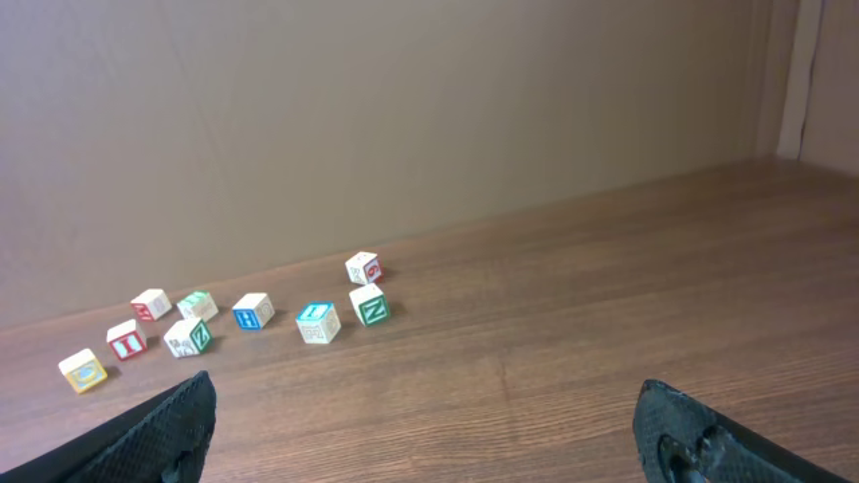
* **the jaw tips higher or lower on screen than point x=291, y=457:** higher
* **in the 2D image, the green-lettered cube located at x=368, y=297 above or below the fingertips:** above
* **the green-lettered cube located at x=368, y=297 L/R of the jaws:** left
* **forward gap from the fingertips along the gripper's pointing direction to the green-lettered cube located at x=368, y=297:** 31.6cm
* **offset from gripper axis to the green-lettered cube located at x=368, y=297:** left by 6.1cm, down by 17.1cm
